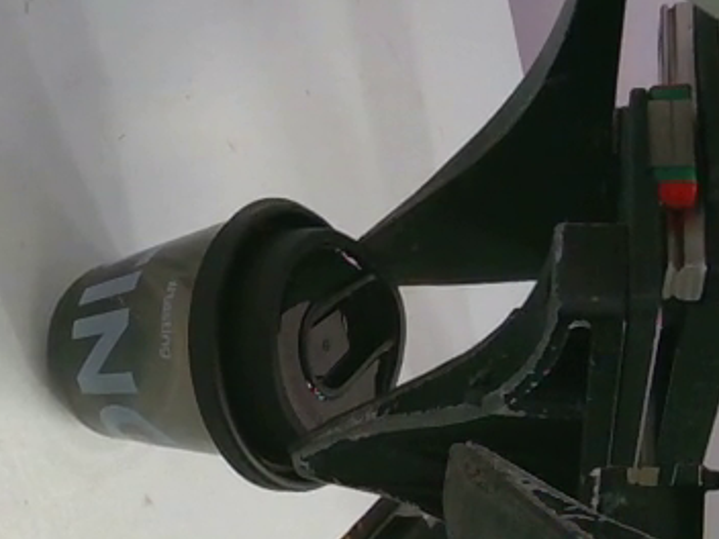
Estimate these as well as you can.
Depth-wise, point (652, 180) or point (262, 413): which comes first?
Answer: point (652, 180)
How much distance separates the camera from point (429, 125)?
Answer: 59.3 cm
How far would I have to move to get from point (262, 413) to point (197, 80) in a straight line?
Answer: 20.5 cm
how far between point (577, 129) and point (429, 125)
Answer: 35.4 cm
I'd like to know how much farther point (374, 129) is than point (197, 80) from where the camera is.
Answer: 13.1 cm
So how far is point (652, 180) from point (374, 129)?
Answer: 36.8 cm
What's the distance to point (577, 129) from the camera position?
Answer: 24.4 cm
